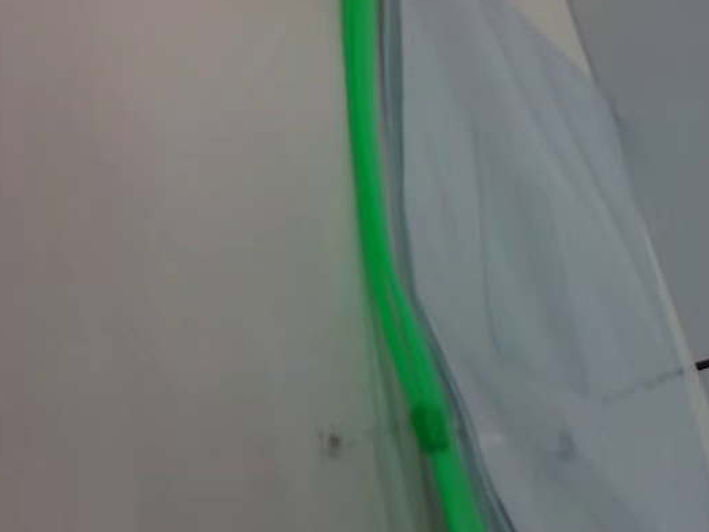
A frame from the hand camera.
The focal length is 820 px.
Find the distance between the surface at 697,95 and the camera.

Approximately 444 mm

Find the distance between the translucent bag at 538,290 and the camera.

Approximately 314 mm

Find the distance between the slider at 430,426 and the camera.

Approximately 228 mm

Find the distance between the zipper at 381,249 and the camera.

Approximately 244 mm

